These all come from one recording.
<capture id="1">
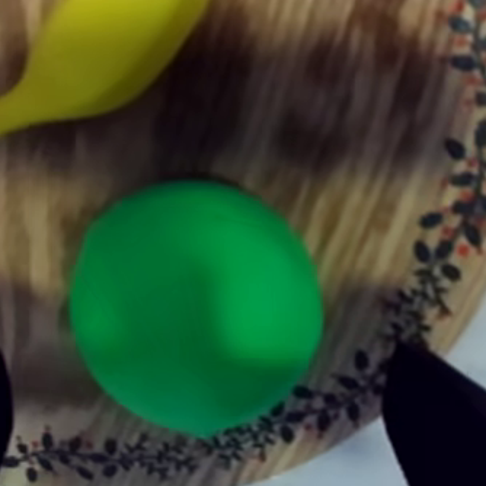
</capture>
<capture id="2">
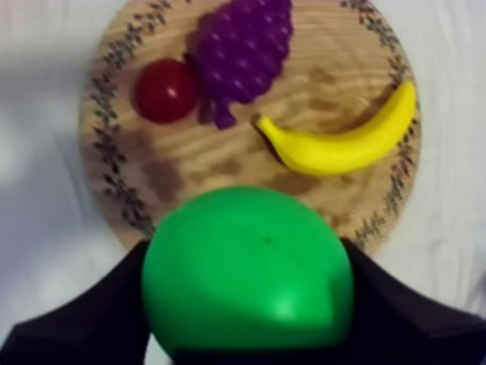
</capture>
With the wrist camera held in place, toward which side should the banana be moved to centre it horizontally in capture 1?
Right
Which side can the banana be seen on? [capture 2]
Right
